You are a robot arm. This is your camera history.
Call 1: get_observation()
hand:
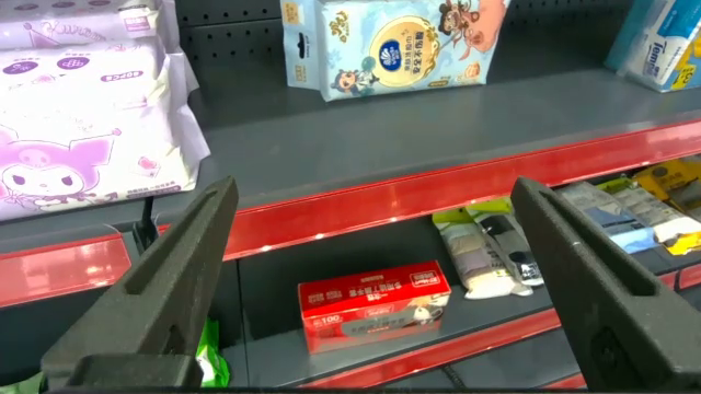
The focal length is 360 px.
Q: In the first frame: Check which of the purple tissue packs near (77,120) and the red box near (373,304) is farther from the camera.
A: the red box
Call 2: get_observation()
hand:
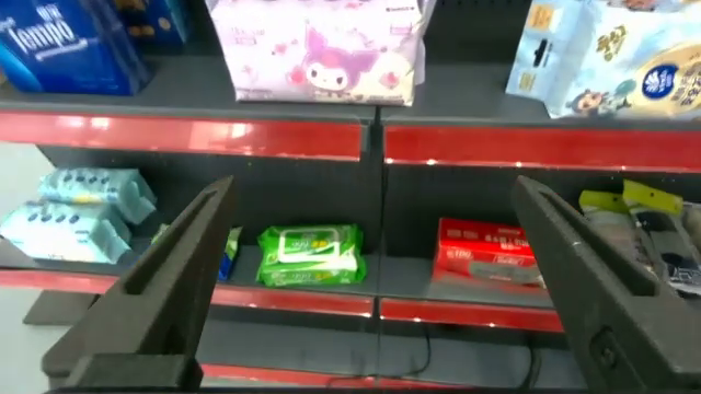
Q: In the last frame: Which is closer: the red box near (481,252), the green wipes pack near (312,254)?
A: the red box
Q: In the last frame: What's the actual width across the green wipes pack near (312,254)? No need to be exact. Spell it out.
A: one hundred twenty-two millimetres
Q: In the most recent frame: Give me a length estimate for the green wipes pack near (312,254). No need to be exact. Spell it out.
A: one hundred ninety-seven millimetres
